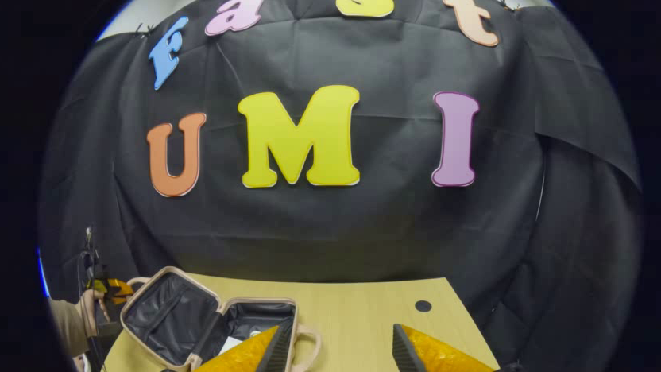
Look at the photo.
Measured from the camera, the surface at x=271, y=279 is 86 cm away.
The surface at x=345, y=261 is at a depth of 82 cm.
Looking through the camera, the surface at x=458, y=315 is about 64 cm away.
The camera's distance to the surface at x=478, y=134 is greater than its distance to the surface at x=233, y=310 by 13 cm.
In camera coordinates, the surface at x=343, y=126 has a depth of 73 cm.
